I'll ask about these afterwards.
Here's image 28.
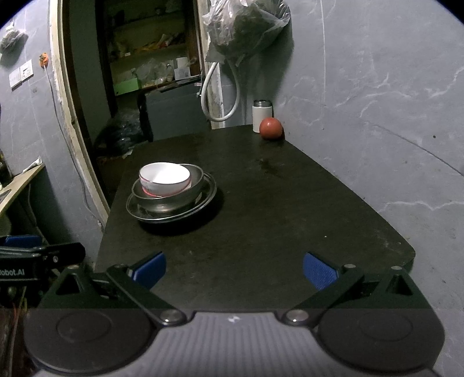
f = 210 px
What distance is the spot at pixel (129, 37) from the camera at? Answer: approximately 145.4 centimetres
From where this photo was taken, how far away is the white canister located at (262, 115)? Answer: approximately 66.8 centimetres
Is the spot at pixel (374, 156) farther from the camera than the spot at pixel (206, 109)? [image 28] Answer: no
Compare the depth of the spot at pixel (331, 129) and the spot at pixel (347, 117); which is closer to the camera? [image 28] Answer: the spot at pixel (347, 117)
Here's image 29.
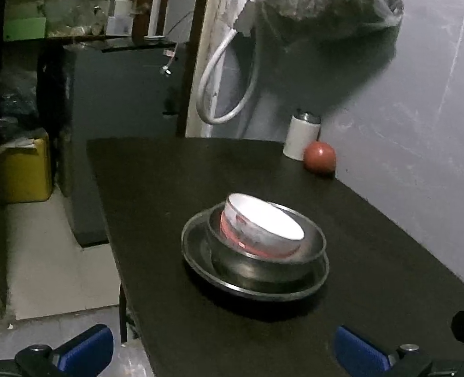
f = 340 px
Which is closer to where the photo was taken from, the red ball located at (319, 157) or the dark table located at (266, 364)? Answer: the dark table
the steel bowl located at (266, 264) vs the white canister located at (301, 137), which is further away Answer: the white canister
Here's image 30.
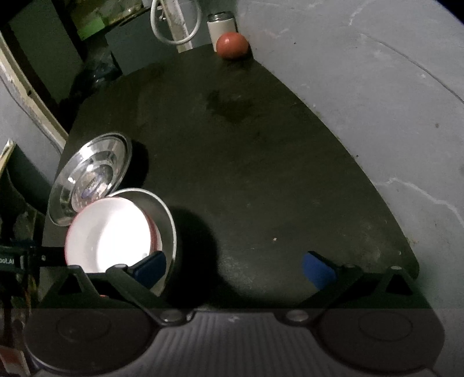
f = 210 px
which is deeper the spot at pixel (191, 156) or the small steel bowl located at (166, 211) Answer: the spot at pixel (191, 156)
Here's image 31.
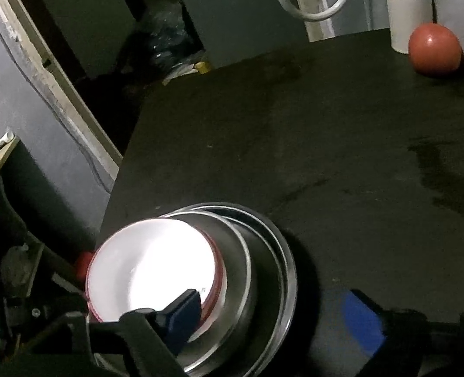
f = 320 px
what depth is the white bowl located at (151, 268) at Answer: approximately 20.1 centimetres
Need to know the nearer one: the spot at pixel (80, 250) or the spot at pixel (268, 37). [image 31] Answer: the spot at pixel (268, 37)
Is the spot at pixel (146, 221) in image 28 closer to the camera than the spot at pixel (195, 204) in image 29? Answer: yes
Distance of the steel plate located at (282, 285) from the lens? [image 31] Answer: approximately 20.4 centimetres
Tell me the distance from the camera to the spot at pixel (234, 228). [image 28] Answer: approximately 33.8 centimetres
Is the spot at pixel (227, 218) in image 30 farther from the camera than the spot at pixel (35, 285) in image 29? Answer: no
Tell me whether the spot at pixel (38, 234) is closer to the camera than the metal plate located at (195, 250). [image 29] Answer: no
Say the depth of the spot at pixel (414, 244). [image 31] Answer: approximately 21.5 centimetres
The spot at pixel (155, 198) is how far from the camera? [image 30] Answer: approximately 18.2 centimetres
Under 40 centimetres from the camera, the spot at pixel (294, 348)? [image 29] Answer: yes
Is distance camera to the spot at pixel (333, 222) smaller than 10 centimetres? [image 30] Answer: no
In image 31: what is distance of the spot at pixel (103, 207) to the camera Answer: approximately 117.1 centimetres
